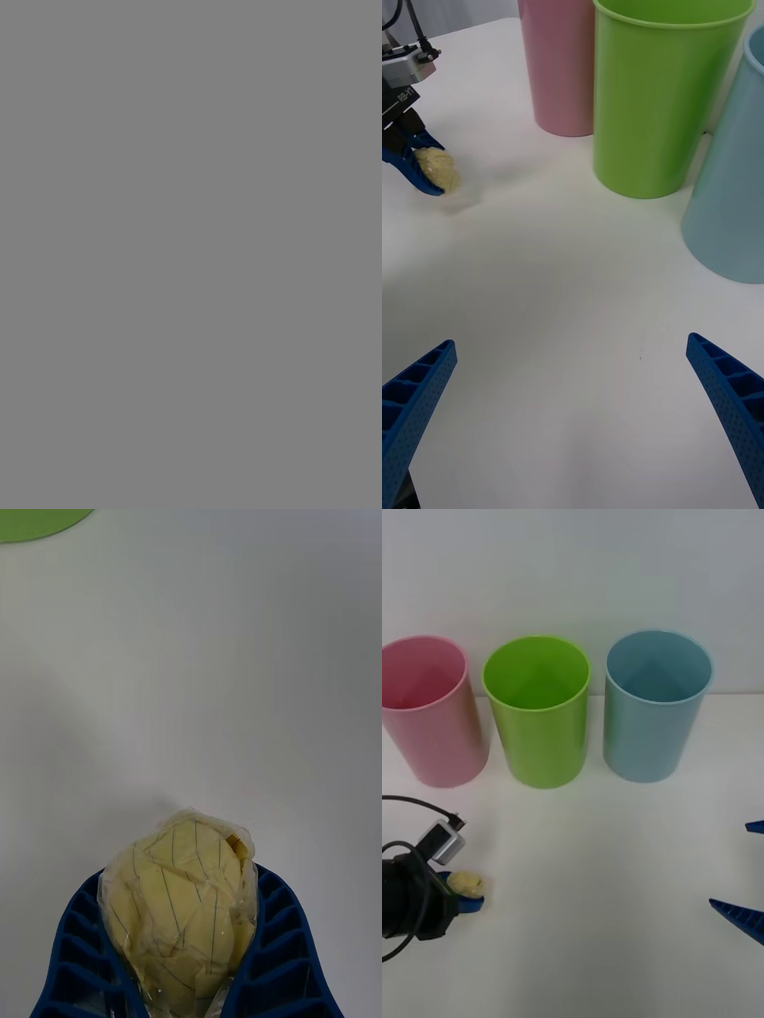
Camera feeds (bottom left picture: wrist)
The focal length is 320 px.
camera-to-point column 305, row 618 minus camera-to-point column 317, row 878?
[A] 3.2 in [B] 1.5 in
-> B
Distance of point column 309, row 572 relative to point column 48, row 559?
[A] 6.8 in [B] 3.7 in [C] 2.0 in [D] 12.6 in
-> A
Depth-wise, which is further back, point column 16, row 906 or point column 309, row 572?
[A] point column 309, row 572 [B] point column 16, row 906
-> A
Find the distance between point column 317, row 878 and point column 133, row 747.
[A] 4.9 in [B] 10.2 in [C] 21.4 in
-> A
Say whether point column 264, row 786 is located less than 3.4 in from the camera that shot this.
[A] Yes [B] No
-> B
More than 10 in between the camera and point column 133, row 747?
[A] No [B] Yes
-> A
If you measured straight from point column 16, row 906 to point column 305, row 618 with a ruler, what would you get?
[A] 5.8 in [B] 3.6 in [C] 9.4 in
-> C
Find the distance between point column 48, row 559 and the camera.
[A] 5.3 in [B] 8.0 in
-> B
